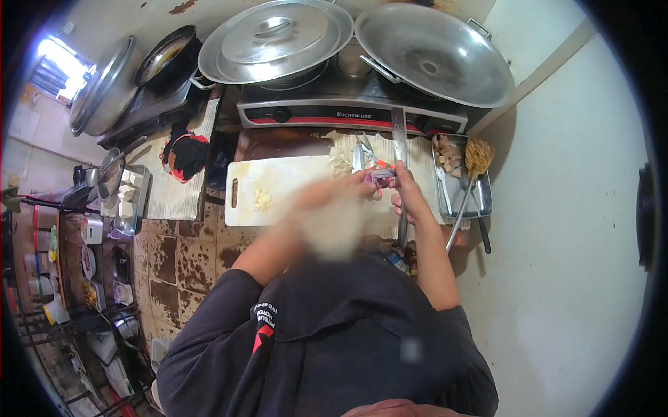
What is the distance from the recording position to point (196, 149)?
1.822 feet

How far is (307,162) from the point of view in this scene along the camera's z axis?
0.597 metres

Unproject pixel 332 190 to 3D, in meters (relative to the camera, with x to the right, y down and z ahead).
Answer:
(0.013, -0.049, 0.387)

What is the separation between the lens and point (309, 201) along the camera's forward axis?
0.376 meters

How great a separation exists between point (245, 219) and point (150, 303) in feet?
6.356

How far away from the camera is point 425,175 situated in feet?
1.907

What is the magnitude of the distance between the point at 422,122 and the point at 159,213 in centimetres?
89.2

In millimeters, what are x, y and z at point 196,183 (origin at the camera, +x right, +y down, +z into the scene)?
(-393, -102, 561)

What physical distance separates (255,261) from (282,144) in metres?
0.410

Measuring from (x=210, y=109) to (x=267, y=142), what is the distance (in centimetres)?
25.1

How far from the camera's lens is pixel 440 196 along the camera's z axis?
0.563 m

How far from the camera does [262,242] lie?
35.6cm

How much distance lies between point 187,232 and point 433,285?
1.681 meters

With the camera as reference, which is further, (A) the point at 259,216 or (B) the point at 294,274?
(A) the point at 259,216

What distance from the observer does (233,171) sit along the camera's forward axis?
60.9 centimetres

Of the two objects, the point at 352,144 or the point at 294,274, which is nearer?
the point at 294,274

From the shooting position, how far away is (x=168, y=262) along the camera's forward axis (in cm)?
145.0

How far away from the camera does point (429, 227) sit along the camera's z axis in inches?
13.88

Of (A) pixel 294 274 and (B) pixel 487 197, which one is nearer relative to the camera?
(A) pixel 294 274

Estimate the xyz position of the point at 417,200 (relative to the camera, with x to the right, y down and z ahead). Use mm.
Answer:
(163, -30, 360)

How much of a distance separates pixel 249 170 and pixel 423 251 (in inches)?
20.39
